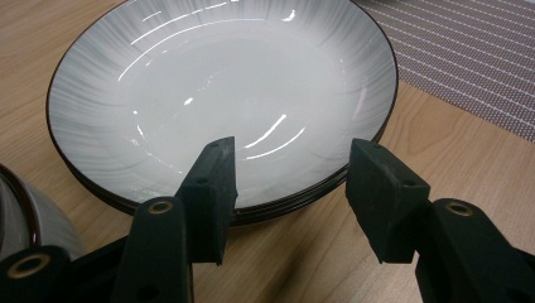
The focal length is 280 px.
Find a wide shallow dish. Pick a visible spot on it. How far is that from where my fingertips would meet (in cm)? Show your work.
Where the fingertips would meet: pixel (290, 170), depth ≈ 11.4 cm
Wide shallow dish: pixel (186, 72), depth ≈ 18.0 cm
Forward = object depth - fingertip depth = 18.0 - 11.4 = 6.6 cm
Right of the fingertips ≈ -6.3 cm
Down from the fingertips ≈ -6.0 cm
Distance = sqrt(forward^2 + right^2 + down^2) = sqrt(6.6^2 + (-6.3)^2 + (-6.0)^2) = 10.9 cm
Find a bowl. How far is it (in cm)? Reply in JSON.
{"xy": [35, 225], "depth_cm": 7.5}
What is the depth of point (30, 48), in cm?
22.2
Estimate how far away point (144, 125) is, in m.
0.155
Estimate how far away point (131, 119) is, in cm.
15.7
